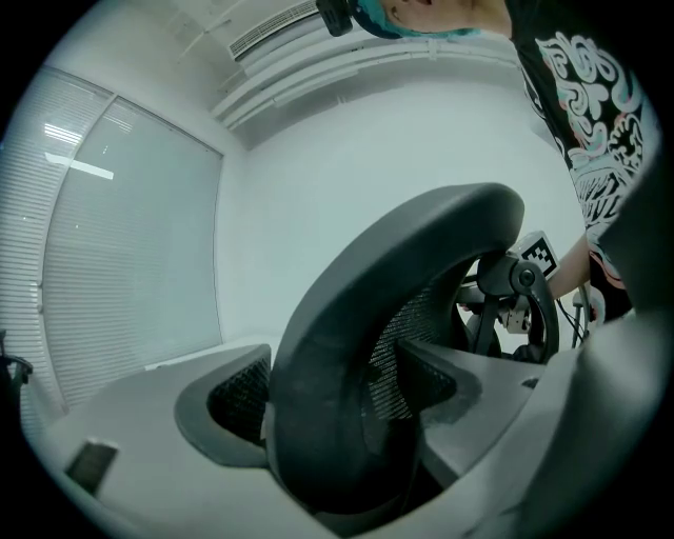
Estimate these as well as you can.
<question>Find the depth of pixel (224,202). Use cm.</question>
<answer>111.2</answer>
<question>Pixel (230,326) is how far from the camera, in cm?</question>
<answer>103.4</answer>
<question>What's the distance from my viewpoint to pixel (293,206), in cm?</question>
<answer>111.1</answer>
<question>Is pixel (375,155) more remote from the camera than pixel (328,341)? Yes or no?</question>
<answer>yes</answer>
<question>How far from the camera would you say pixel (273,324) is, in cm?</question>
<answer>112.8</answer>
